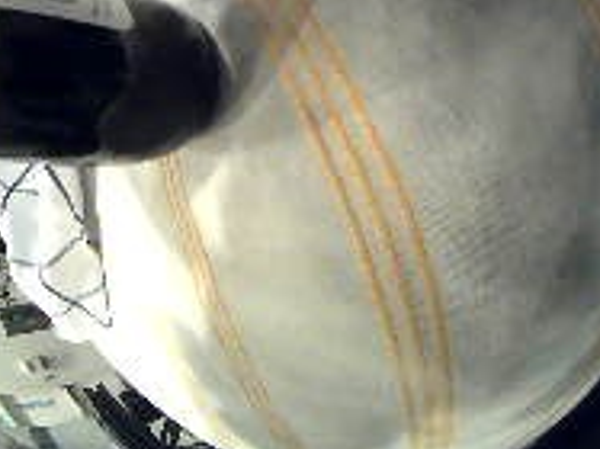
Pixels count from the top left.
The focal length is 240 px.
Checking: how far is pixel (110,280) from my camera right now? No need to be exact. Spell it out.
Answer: Six inches
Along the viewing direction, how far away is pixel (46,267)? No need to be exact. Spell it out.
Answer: Five inches
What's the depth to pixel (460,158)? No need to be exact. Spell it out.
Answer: Two inches
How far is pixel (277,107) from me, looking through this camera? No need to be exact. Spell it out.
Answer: Two inches
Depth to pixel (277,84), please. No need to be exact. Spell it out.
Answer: Two inches
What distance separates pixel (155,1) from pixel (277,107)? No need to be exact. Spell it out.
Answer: Two inches
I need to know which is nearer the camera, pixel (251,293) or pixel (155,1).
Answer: Pixel (155,1)
